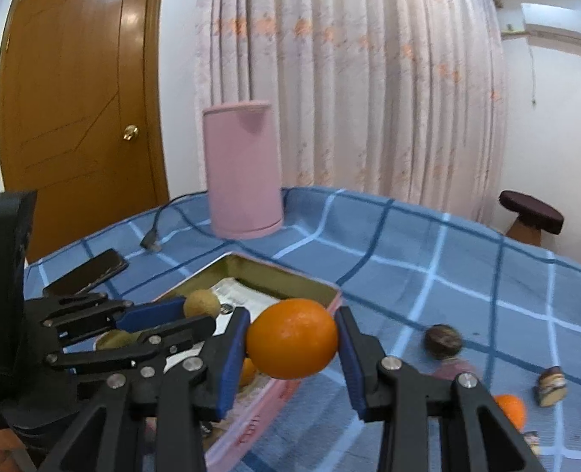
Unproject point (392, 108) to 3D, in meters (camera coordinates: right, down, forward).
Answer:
(0.549, -0.694, 1.222)

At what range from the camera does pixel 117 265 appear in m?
0.351

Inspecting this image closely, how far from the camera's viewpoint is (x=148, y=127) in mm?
914

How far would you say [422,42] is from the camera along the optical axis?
1056 mm

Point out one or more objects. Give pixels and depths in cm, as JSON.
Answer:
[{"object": "large orange", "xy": [291, 344], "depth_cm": 9.4}]

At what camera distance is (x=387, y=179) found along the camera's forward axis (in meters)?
1.397

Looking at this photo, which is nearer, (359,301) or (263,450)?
(263,450)

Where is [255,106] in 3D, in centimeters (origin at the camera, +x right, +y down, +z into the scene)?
(-5.3, -20.1, 36.7)

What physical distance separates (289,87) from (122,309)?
1.103 meters

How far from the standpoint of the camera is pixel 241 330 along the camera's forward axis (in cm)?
9.9

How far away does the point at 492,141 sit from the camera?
5.361 ft

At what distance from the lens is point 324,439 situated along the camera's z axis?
14.9cm

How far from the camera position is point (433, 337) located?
20.8cm

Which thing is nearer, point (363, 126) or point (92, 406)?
point (92, 406)

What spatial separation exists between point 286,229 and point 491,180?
2.301 meters

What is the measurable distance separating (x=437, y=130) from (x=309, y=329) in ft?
5.711

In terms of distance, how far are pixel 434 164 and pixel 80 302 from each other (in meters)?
1.806

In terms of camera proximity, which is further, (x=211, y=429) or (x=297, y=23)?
(x=297, y=23)
